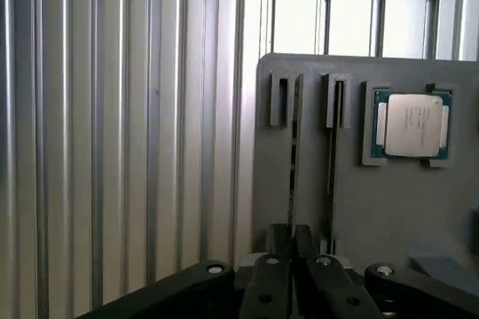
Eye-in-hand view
From the image, the width of the square silver processor chip seen at (414, 116) is estimated at 3.8cm.
The camera sees the square silver processor chip seen at (414, 116) at a depth of 23.3cm.
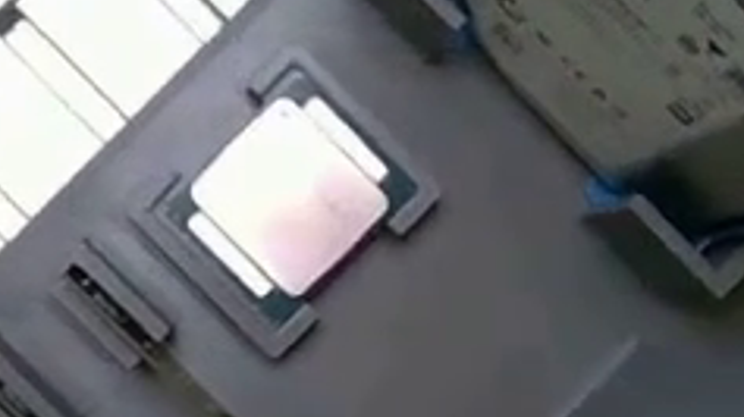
The camera sees the square silver processor chip seen at (290, 195) at a depth of 32.9cm.
